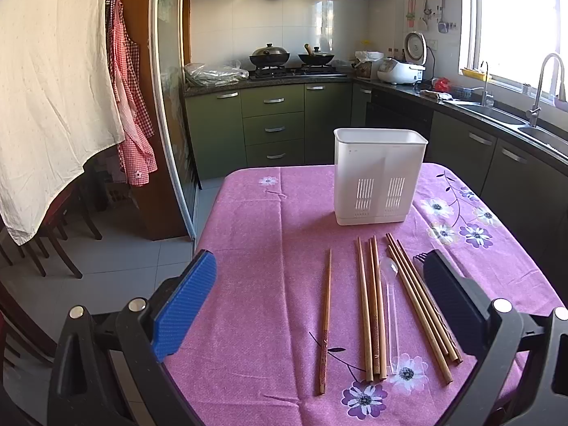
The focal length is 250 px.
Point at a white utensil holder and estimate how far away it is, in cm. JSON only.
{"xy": [378, 181], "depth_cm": 39.0}
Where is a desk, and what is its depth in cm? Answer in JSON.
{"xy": [256, 226], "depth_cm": 43.2}
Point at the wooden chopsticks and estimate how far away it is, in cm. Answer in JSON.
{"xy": [372, 307], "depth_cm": 28.9}
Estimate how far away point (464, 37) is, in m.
1.344
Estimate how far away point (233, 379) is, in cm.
19.8
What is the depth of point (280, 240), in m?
0.403
